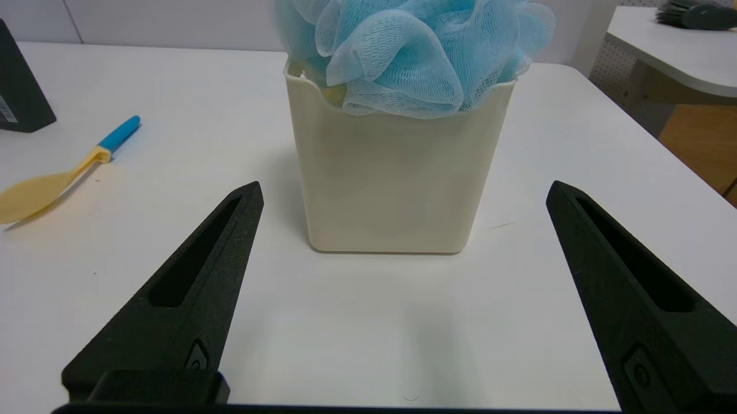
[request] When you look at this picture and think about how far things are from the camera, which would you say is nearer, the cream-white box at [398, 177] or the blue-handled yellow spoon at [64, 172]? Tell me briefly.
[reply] The cream-white box.
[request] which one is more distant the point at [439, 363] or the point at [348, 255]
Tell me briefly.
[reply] The point at [348, 255] is further.
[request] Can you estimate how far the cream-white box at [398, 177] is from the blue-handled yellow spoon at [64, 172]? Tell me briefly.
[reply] Straight line: 31.4 cm.
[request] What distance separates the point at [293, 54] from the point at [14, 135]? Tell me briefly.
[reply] They're about 38.2 cm apart.
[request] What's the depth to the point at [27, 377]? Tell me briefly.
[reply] Estimated at 18.6 cm.
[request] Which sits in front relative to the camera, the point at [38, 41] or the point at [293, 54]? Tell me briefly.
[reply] The closer one is the point at [293, 54].
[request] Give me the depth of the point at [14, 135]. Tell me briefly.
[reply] It's 38.0 cm away.
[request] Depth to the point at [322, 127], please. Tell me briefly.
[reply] About 19.0 cm.
